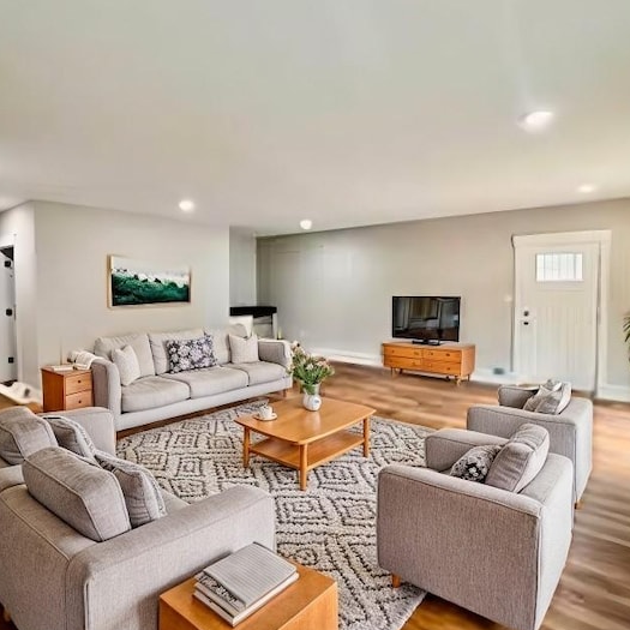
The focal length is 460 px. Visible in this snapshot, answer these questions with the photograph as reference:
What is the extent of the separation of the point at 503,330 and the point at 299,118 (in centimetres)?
487

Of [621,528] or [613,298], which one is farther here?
[613,298]

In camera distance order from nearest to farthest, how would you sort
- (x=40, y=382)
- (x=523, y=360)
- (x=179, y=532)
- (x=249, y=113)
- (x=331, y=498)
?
(x=179, y=532)
(x=249, y=113)
(x=331, y=498)
(x=40, y=382)
(x=523, y=360)

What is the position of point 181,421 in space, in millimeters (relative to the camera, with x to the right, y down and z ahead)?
(-1383, 1104, 4719)

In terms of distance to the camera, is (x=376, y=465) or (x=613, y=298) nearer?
(x=376, y=465)

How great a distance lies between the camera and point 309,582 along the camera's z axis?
154cm

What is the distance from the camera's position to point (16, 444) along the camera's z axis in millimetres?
2040

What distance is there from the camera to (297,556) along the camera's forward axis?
8.01 feet

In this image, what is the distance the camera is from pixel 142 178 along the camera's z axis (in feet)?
13.3

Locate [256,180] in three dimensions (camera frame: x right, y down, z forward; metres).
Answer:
(-0.55, -1.26, 4.25)

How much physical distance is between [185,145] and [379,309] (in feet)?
16.8

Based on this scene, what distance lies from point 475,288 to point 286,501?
15.5ft

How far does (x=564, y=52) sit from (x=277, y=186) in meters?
2.94

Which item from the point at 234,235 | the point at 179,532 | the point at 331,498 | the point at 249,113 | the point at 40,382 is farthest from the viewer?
the point at 234,235

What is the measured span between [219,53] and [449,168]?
2478 millimetres

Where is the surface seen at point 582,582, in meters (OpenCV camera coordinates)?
(1.30, 1.30, 2.27)

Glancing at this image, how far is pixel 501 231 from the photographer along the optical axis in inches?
253

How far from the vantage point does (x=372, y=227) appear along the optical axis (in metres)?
7.76

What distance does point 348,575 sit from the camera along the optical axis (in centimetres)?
229

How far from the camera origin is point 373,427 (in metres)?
4.53

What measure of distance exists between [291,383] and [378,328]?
8.12 ft

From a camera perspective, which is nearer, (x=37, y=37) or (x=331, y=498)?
(x=37, y=37)

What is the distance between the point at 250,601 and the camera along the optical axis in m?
1.37
